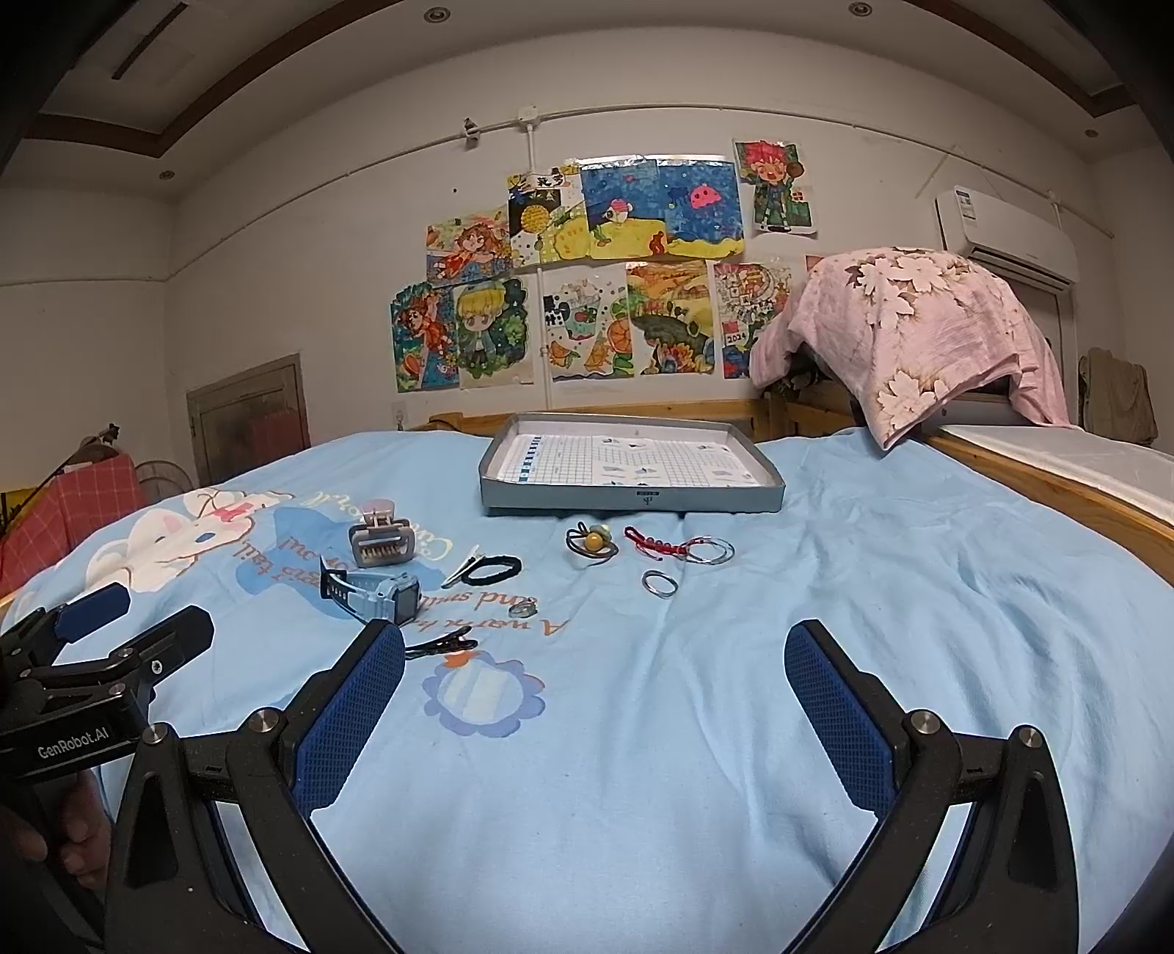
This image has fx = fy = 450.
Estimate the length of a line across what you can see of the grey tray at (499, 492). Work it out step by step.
True span ~ 37.6 cm
Edges: (481, 461), (772, 463)
Span in the image = sqrt((772 - 481)**2 + (463 - 461)**2) = 291 px
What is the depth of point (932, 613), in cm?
20.1
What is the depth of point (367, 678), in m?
0.084
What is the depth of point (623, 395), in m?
1.393
